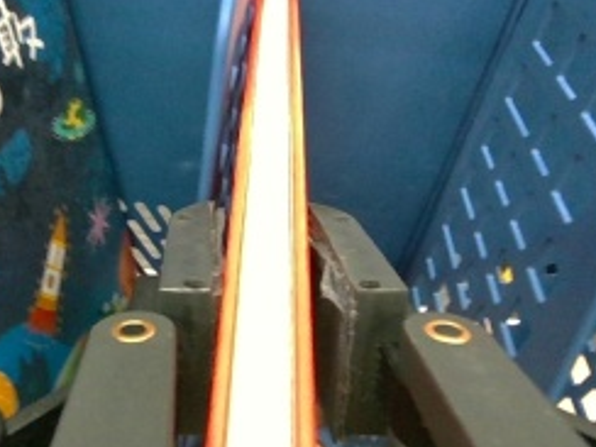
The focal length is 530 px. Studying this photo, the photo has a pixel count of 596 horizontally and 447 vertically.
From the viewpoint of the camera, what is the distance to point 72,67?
174mm

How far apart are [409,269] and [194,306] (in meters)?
0.182

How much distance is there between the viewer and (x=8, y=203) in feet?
0.470

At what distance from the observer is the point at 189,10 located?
0.175m

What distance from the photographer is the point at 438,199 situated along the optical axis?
0.723ft

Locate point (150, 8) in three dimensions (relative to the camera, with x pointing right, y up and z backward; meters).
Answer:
(-0.050, 0.073, -0.173)

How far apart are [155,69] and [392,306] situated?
0.146 m

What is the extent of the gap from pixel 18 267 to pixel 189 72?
92 mm

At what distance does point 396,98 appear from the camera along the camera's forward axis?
0.196 metres

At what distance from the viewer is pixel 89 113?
0.622 feet

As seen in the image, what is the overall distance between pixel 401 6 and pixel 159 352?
0.147 metres

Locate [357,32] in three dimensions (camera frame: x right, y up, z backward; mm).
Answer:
(19, 63, -179)

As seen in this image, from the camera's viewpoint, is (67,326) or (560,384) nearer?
(560,384)

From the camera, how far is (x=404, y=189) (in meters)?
0.224

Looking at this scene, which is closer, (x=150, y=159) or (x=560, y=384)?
(x=560, y=384)

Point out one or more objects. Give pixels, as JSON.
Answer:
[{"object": "thin red book", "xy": [269, 103]}]

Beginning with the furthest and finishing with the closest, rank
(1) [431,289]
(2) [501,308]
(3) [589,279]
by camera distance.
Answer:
1. (1) [431,289]
2. (2) [501,308]
3. (3) [589,279]

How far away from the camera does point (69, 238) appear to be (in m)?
0.183
